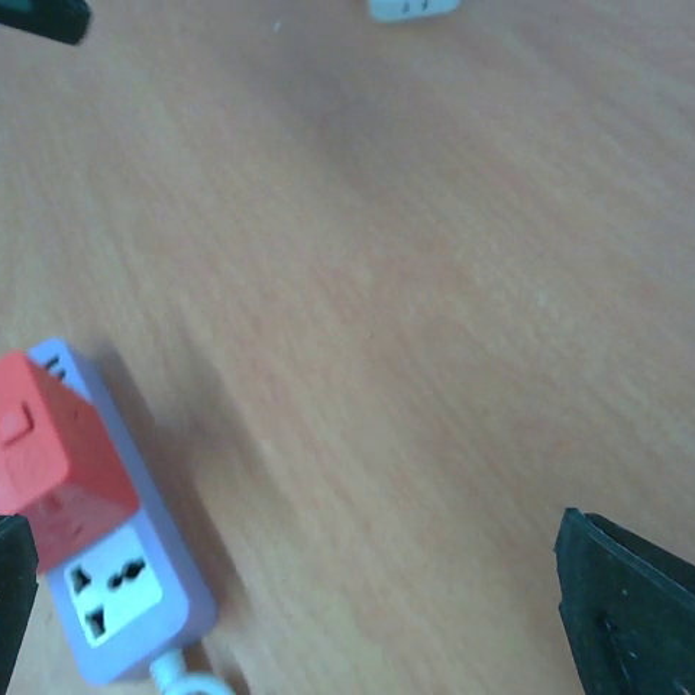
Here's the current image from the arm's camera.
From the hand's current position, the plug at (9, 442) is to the left.
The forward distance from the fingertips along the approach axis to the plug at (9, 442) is 0.087 m.
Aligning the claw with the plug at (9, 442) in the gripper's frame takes 0.097 m left and 0.042 m down.
